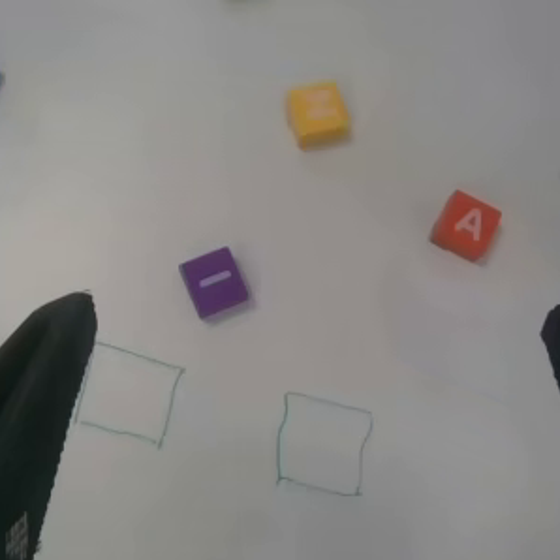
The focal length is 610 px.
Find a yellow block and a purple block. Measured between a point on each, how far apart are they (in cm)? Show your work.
Yellow block: pixel (320, 121), depth ~ 35.1 cm
Purple block: pixel (211, 273), depth ~ 33.3 cm
Gap across the image ~ 10.9 cm
Depth gap = 35.1 - 33.3 = 1.8 cm
Total distance = sqrt(gap across the image**2 + depth gap**2) = sqrt(10.9**2 + 1.8**2) = 11.0 cm
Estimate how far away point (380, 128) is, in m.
0.370
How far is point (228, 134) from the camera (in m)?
0.362
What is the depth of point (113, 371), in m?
0.337
